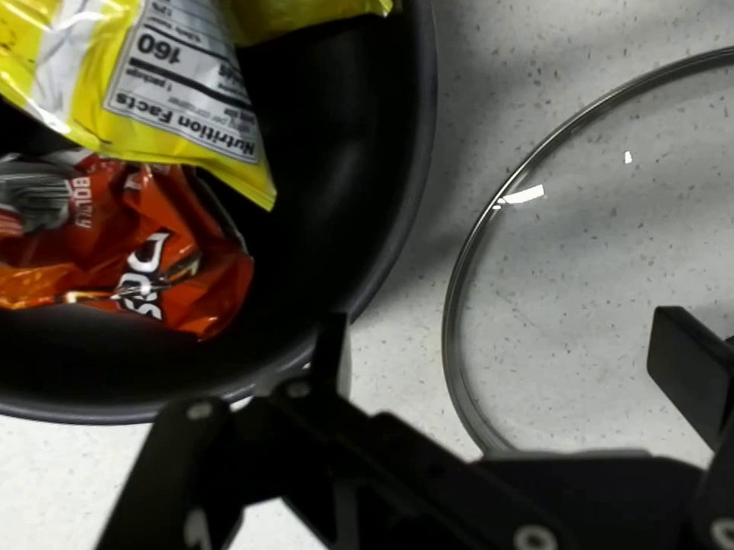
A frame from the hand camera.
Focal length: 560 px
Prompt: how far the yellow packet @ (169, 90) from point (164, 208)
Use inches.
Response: 2.0 inches

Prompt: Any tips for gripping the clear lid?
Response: Grip it gently and keep it level, since it looks like glass and could break or slip.

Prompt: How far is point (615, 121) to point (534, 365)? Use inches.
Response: 5.4 inches

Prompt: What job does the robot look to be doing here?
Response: Possibly handling the pan's lid

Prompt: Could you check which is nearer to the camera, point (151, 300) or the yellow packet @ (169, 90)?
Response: the yellow packet @ (169, 90)

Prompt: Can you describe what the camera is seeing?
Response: A dark pan holding crumpled yellow and red-orange snack packets sits on a speckled white surface beside a clear round lid, with black gripper jaws in the foreground.

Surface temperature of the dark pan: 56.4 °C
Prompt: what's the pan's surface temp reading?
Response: 56.4 °C

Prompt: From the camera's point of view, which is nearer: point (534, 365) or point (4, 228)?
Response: point (4, 228)

